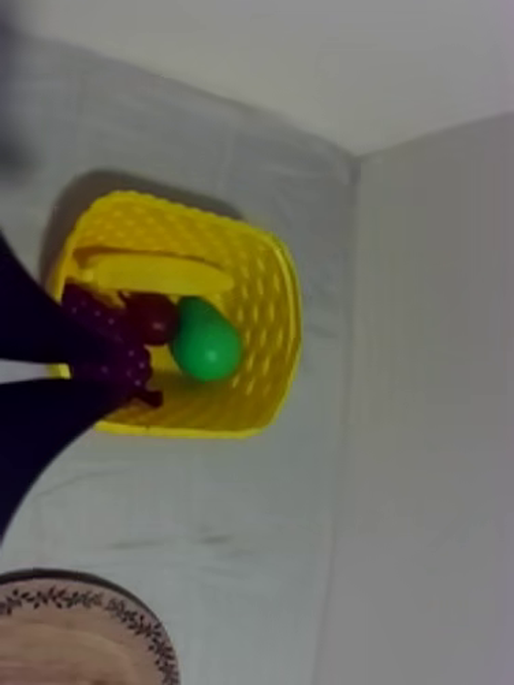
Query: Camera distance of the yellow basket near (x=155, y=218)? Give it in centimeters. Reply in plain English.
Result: About 43.5 cm from the camera.
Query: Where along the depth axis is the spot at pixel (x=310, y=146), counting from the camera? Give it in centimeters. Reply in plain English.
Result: It's 68.2 cm away.
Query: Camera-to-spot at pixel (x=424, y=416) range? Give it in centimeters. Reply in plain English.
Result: Depth: 61.4 cm.
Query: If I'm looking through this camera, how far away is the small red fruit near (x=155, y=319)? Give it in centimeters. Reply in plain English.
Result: About 48.3 cm.
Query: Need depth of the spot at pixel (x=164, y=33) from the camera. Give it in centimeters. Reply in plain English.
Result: It's roughly 47.7 cm from the lens.
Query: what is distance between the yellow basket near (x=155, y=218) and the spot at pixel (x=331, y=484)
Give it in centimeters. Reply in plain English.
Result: I'd say 41.8 cm.
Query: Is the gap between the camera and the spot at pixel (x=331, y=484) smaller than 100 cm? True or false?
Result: True.
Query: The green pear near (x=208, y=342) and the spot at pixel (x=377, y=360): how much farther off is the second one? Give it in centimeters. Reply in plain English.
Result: 18.9 cm more distance.
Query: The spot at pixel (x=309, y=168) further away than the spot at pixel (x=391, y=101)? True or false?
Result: True.
